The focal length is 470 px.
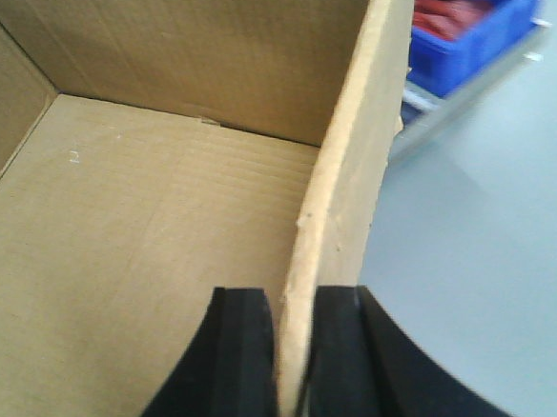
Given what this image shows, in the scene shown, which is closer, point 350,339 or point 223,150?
point 350,339

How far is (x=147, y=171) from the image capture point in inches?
13.79

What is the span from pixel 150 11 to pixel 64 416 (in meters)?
0.238

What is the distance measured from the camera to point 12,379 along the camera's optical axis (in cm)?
29.4

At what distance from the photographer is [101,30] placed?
11.97 inches

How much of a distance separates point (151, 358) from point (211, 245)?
77 mm

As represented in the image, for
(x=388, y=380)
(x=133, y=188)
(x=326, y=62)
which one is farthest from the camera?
(x=133, y=188)

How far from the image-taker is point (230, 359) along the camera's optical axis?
84 millimetres

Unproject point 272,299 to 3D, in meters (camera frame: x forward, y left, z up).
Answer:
(0.287, 0.004, -0.055)

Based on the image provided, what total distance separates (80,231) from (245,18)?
0.189m

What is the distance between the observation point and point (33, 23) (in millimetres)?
320

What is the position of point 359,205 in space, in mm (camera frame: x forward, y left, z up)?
(156, -27, 1)

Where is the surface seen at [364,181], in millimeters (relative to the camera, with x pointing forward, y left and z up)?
(158, -29, 9)

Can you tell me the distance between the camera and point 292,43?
10.18 inches

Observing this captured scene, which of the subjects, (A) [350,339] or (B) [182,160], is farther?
(B) [182,160]

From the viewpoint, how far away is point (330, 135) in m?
0.117

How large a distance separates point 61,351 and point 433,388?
0.282m

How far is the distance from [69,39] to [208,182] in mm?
135

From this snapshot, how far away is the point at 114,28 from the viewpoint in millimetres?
296

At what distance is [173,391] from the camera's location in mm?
77

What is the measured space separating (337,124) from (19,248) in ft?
0.976

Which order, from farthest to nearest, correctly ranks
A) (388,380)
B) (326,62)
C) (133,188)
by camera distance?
(133,188)
(326,62)
(388,380)

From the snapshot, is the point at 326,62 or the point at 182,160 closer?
the point at 326,62
